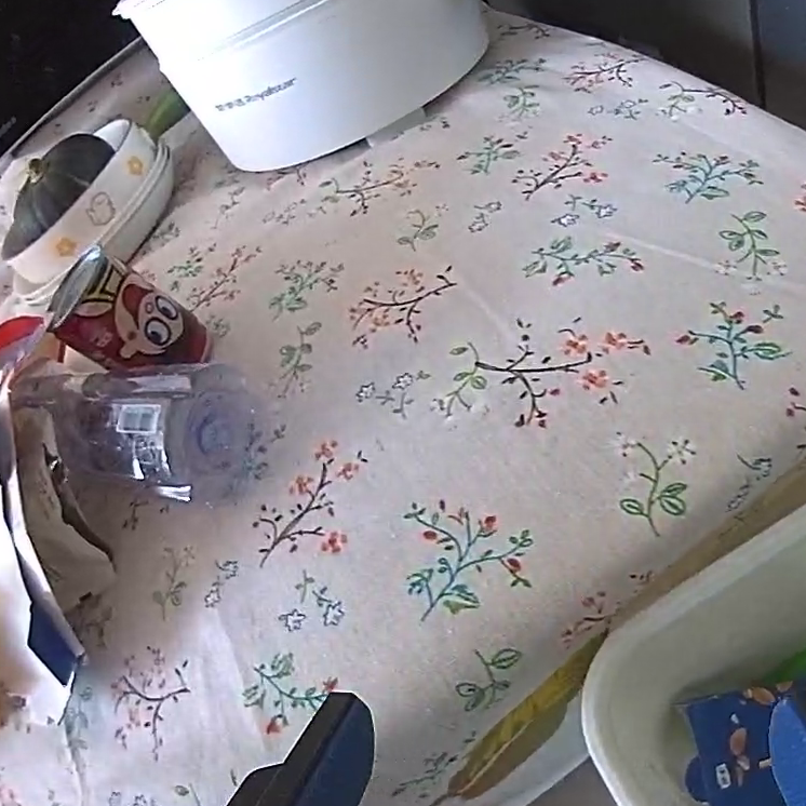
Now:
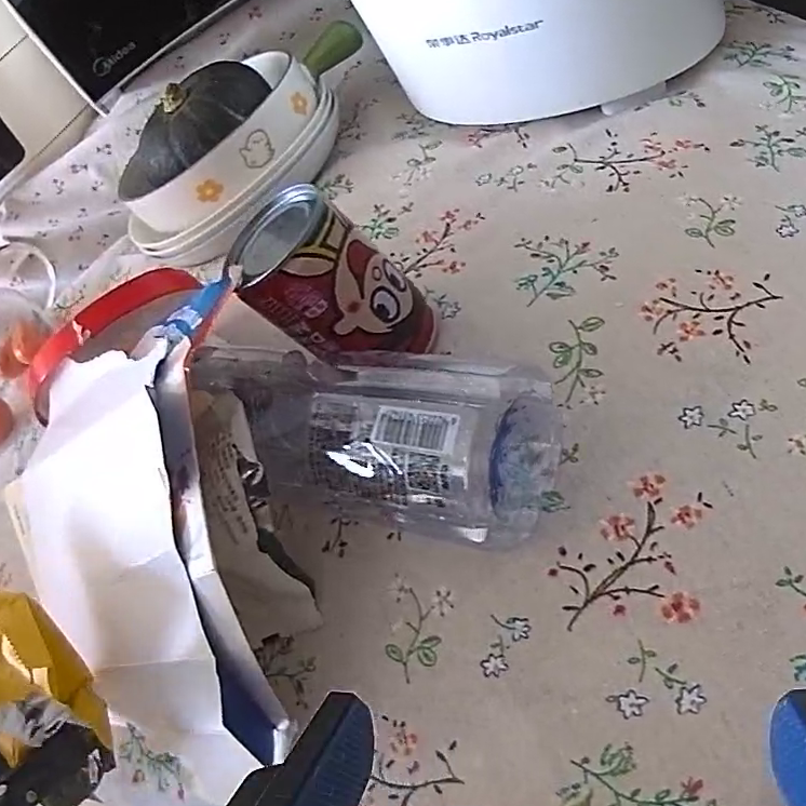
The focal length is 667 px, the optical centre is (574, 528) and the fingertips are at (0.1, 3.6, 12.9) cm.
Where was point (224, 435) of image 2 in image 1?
[38, 438]
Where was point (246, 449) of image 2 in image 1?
[51, 447]
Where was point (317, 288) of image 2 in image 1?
[103, 324]
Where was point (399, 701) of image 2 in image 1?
[157, 634]
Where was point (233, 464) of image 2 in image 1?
[43, 458]
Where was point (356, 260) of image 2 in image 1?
[130, 300]
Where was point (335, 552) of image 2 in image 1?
[130, 527]
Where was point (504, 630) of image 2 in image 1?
[221, 571]
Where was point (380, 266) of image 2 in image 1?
[153, 302]
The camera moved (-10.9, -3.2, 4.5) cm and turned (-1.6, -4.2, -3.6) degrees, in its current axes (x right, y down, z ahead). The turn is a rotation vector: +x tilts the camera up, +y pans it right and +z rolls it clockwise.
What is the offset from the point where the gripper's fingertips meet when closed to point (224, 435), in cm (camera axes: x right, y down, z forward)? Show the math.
Same point in image 1: (38, 438)
Lens distortion: too large to triangulate
Depth by eye ≈ 20.3 cm
Right of the camera ≈ -11.9 cm
Down from the camera ≈ -3.2 cm
From the fingertips = (right, down, depth) - fingertips = (-11.9, -3.2, 20.3) - (0.1, 3.6, 12.9) = (-12.0, -6.8, 7.4) cm
Between the fingers? no
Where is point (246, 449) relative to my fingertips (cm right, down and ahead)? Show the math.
Same point in image 1: (51, 447)
Lens distortion: too large to triangulate
Depth by eye ≈ 20.7 cm
Right of the camera ≈ -11.2 cm
Down from the camera ≈ -2.7 cm
From the fingertips = (right, down, depth) - fingertips = (-11.2, -2.7, 20.7) - (0.1, 3.6, 12.9) = (-11.3, -6.3, 7.8) cm
Between the fingers? no
